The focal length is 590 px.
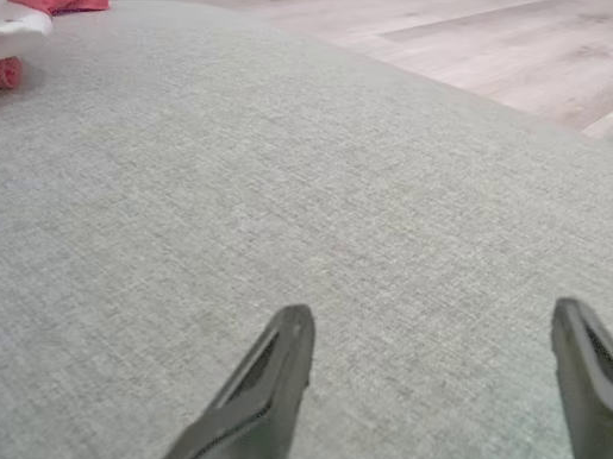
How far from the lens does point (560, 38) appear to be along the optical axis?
187.3 cm

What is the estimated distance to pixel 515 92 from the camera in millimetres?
1427

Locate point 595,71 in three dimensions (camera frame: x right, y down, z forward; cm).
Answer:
(81.9, -45.7, 159.1)

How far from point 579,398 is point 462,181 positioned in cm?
14.0

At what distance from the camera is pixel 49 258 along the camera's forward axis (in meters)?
0.170

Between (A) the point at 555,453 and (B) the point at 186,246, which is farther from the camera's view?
(B) the point at 186,246

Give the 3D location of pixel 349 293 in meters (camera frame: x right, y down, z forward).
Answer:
(0.011, 0.017, 0.153)

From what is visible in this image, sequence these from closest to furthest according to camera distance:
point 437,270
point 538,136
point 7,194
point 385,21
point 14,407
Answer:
point 14,407, point 437,270, point 7,194, point 538,136, point 385,21

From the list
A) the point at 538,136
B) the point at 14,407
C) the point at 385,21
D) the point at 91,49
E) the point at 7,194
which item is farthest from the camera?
the point at 385,21

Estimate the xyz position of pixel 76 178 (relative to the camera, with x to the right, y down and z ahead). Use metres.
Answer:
(-0.072, -0.016, 0.207)

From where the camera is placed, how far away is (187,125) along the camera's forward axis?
0.808ft

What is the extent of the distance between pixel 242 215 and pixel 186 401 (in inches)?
2.85

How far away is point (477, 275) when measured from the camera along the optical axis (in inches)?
6.23

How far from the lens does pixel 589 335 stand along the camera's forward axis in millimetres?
84

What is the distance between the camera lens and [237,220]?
0.603 feet

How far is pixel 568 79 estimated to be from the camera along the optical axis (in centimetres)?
152.7

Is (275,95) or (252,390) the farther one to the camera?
(275,95)

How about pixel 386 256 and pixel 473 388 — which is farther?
pixel 386 256

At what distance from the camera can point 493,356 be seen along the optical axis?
0.131 meters

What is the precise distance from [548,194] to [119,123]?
16.5cm

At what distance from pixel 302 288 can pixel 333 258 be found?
1.6cm

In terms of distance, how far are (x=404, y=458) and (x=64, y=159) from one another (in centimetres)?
16.1

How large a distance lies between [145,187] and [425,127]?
0.396 feet
